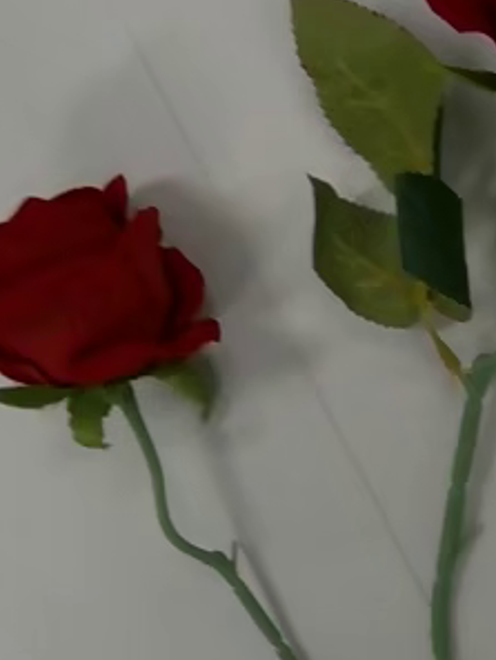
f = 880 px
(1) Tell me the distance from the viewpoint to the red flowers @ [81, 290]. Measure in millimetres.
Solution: 275 millimetres
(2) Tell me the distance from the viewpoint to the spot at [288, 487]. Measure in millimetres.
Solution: 314 millimetres
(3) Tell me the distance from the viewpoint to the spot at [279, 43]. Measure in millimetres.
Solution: 292 millimetres
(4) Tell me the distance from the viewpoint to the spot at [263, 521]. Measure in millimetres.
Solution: 322 millimetres
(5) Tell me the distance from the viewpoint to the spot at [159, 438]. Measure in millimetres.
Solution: 345 millimetres
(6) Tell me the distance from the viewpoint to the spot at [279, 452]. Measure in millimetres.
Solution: 314 millimetres
